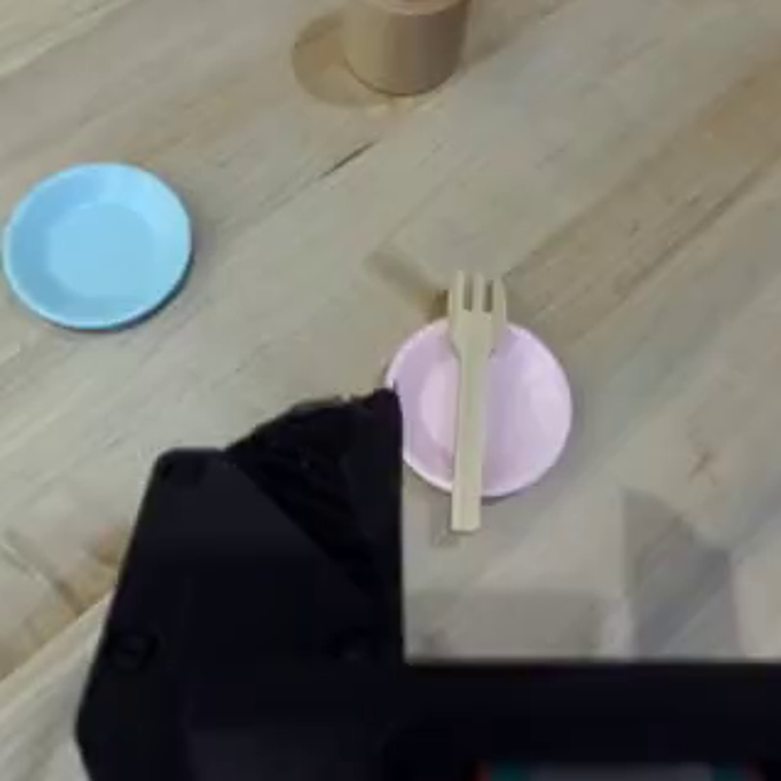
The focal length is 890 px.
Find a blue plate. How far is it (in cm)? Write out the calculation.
Pixel: (99, 246)
Opposite edges: (1, 246), (192, 246)
Size in pixels = 192 - 1 = 191 px
Actual size ≈ 8.0 cm
Distance from the camera = focal length × actual size / size in pixels = 890 × 8.0 / 191 = 37.3 cm
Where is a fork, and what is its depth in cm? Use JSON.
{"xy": [470, 399], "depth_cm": 37.4}
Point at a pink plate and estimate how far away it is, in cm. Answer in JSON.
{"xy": [516, 411], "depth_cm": 37.8}
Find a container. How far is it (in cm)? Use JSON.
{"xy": [413, 6], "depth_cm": 38.6}
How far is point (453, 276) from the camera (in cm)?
40.6
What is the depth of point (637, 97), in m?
0.447
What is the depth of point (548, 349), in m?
0.396
